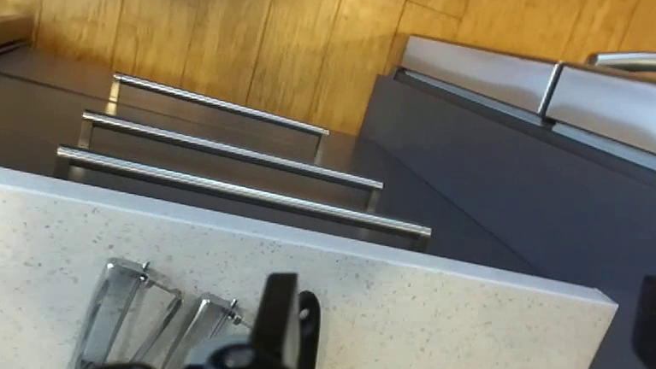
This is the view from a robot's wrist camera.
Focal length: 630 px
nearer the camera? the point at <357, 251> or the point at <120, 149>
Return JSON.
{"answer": "point at <357, 251>"}
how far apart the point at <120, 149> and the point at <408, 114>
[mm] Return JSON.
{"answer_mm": 677}
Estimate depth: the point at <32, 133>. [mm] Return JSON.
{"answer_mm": 645}
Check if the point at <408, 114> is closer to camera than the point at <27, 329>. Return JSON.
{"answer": false}
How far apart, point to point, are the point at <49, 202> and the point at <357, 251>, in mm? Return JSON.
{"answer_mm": 232}
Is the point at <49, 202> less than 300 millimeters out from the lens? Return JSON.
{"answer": false}
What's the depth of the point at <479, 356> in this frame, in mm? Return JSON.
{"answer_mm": 573}
